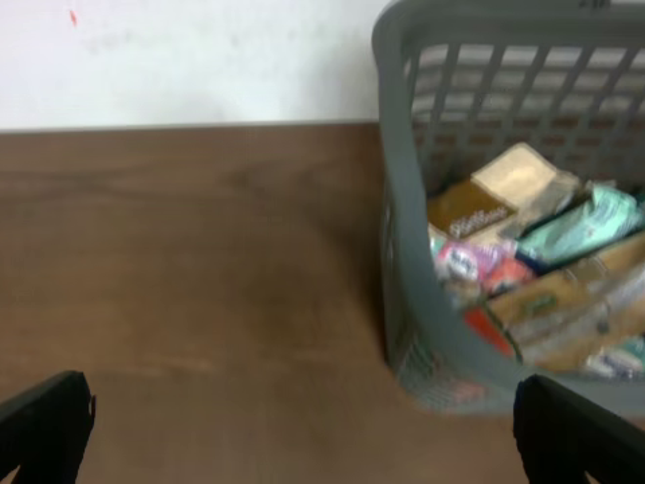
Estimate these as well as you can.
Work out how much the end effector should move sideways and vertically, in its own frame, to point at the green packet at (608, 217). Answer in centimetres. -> 27.3 to the right / 7.7 down
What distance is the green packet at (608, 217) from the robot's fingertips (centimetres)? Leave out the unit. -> 40.3
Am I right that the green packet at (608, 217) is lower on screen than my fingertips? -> no
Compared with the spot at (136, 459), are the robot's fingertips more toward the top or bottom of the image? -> top
